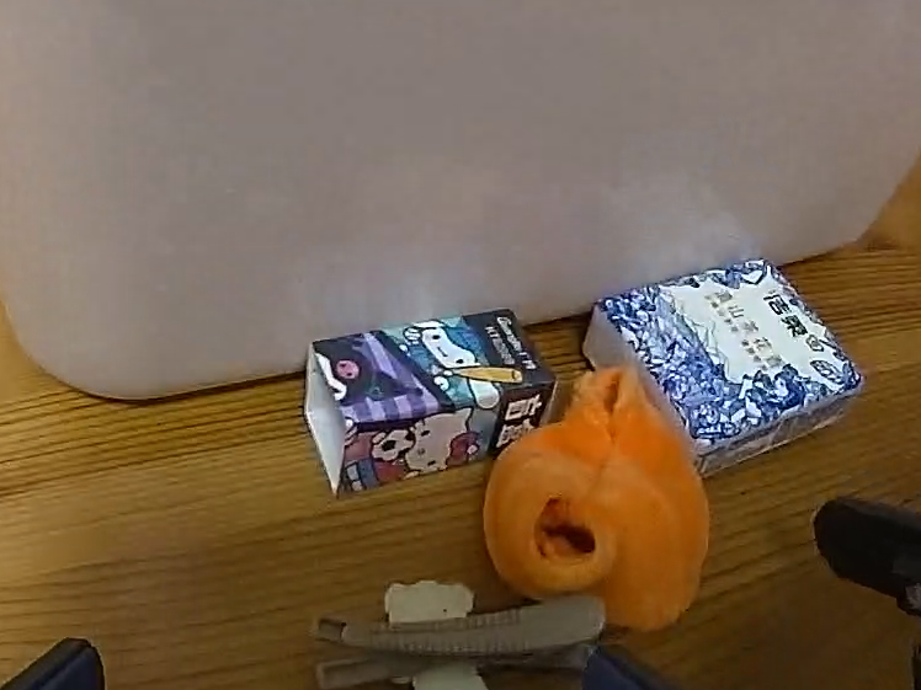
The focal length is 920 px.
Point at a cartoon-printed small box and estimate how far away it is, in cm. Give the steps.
Location: (427, 401)
Endpoints: (305, 423), (553, 374)
Apparent size = sqrt((553 - 305)^2 + (423 - 374)^2) = 253 px
Actual size: about 5.5 cm
Depth = focal length * actual size / apparent size = 920 * 5.5 / 253 = 20.0 cm
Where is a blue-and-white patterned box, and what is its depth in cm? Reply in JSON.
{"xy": [724, 364], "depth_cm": 20.8}
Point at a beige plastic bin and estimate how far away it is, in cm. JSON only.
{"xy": [408, 124], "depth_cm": 15.2}
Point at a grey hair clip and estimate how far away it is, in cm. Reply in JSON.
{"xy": [454, 647], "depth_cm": 17.1}
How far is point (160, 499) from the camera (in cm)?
19.5
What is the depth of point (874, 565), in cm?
16.2
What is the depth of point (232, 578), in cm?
18.6
